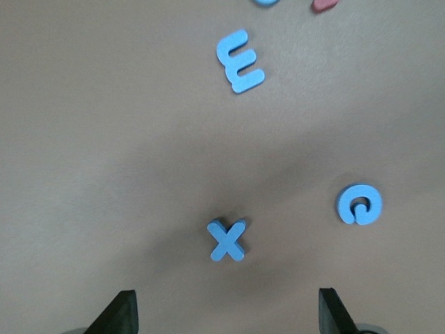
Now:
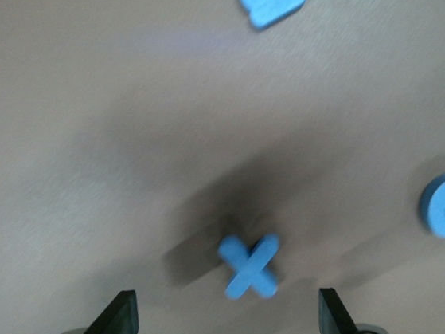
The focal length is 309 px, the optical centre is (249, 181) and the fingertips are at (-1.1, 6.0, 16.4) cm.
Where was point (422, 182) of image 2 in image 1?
[336, 189]
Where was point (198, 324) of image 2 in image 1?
[191, 279]
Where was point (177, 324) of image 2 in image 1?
[176, 278]
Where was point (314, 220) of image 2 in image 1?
[269, 211]
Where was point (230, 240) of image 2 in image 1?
[214, 222]
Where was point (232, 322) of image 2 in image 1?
[213, 278]
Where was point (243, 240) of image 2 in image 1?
[223, 223]
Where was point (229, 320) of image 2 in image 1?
[212, 276]
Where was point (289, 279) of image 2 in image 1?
[252, 249]
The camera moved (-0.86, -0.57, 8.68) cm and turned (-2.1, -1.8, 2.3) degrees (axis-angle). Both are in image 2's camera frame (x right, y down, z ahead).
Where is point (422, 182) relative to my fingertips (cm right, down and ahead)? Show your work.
In image 1: (336, 189)
Lens distortion: small
Without the rotation = (336, 189) rotated by (2.1, 1.8, -2.3) degrees = (347, 174)
Shift in x = 347 - 422 = -75 px
Pixels from centre = 347 - 249 = 98 px
Depth = (focal length * move right - pixels from centre * move ahead) / shift = (309 * (-0.86) - 98 * 8.68) / (-75) = (-265.74 - 850.64) / (-75) = -1116.38 / (-75) = 14.9 cm
Right of the camera = (x - centre x) * depth / focal length = (422 - 249) * 14.9 / 309 = 8.3 cm
Down from the camera = (y - centre y) * depth / focal length = (182 - 181) * 14.9 / 309 = 0.0 cm
From the fingertips = (right, down, depth) - fingertips = (8.3, 0.0, 14.9) - (-1.1, 6.0, 16.4) = (9.4, -6.0, -1.5) cm
If I closed now, would that point be between the fingertips? no
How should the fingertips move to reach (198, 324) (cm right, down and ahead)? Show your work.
In image 1: (191, 279)
Lens distortion: small
Without the rotation = (191, 279) rotated by (2.1, 1.8, -2.3) degrees = (205, 268)
Shift in y = 268 - 324 = -56 px
Pixels from centre = 268 - 181 = 87 px
Depth = (focal length * move down - pixels from centre * move ahead) / shift = (309 * (-0.57) - 87 * 8.68) / (-56) = (-176.13 - 755.16) / (-56) = -931.29 / (-56) = 16.6 cm
Right of the camera = (x - centre x) * depth / focal length = (198 - 249) * 16.6 / 309 = -2.7 cm
Down from the camera = (y - centre y) * depth / focal length = (324 - 181) * 16.6 / 309 = 7.7 cm
From the fingertips = (right, down, depth) - fingertips = (-2.7, 7.7, 16.6) - (-1.1, 6.0, 16.4) = (-1.6, 1.7, 0.2) cm
If I closed now, would that point be between the fingertips? maybe
